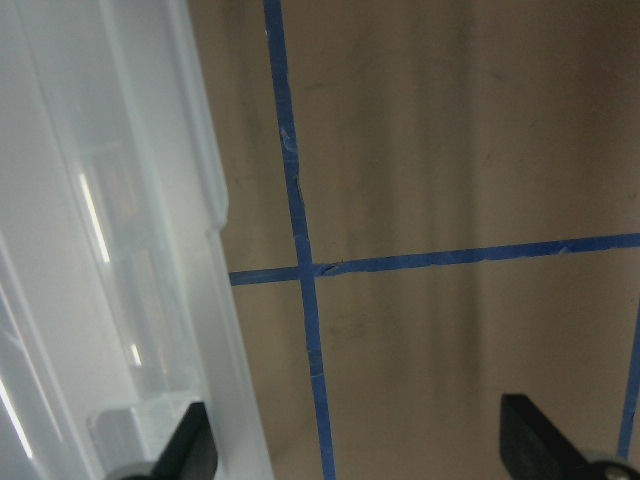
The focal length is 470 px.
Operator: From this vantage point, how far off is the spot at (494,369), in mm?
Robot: 348
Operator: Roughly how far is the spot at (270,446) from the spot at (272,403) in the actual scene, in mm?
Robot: 41
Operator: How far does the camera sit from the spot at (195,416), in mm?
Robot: 132
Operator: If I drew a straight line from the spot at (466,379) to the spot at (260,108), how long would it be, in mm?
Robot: 245
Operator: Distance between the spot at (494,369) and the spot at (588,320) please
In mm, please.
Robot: 75
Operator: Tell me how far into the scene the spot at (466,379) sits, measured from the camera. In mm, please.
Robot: 351
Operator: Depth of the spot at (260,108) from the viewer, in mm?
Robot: 284
